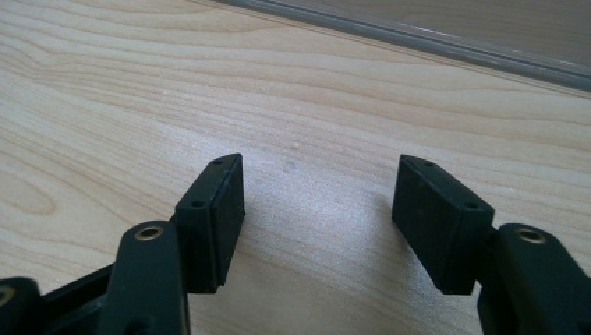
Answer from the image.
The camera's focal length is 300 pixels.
Operator: Work out how far the surface at (414, 277) is from the camera's viewpoint. No need to be exact.
Robot: around 101 mm
Operator: Is the pale wooden tabletop seen at (140, 90) more distant from the camera than 90 mm? Answer yes or no.
Robot: yes
Operator: Give the depth of the surface at (538, 62) relative to the camera. No need to be exact.
Robot: around 148 mm
